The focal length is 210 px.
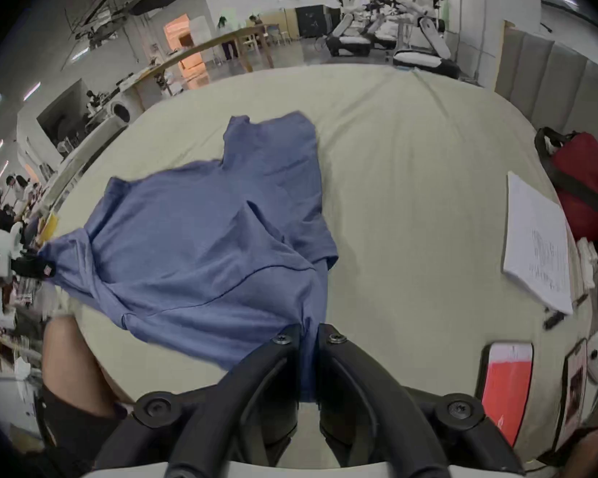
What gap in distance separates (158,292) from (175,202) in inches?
5.86

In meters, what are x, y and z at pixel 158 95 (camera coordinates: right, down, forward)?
(-2.018, -2.015, 2.006)

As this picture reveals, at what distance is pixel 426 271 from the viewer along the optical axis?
184 mm

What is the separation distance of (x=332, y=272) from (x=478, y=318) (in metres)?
0.164

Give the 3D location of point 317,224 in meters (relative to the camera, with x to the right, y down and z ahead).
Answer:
(0.020, -0.016, 0.219)

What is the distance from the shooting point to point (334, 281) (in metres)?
0.198

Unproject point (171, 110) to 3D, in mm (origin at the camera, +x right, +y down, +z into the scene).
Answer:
(-611, -606, 733)

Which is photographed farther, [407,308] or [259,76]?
[259,76]

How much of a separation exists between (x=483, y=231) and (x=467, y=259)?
5.6 centimetres

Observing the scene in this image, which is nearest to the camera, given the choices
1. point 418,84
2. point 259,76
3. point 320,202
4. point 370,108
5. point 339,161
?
point 320,202

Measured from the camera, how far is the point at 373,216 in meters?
0.229

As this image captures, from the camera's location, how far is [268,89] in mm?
547

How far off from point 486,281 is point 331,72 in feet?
2.593

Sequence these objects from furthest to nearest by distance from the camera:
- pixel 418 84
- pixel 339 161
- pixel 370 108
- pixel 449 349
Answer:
pixel 418 84 > pixel 370 108 > pixel 339 161 > pixel 449 349

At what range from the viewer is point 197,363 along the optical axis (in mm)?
169

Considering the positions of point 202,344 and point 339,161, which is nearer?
point 202,344

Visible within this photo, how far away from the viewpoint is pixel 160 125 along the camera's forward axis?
623 millimetres

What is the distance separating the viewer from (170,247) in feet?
0.777

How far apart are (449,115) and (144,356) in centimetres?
70.4

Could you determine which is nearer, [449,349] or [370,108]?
[449,349]

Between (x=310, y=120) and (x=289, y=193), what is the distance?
21.3cm

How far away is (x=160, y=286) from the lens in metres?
0.201

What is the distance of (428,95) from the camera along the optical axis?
15.77 inches
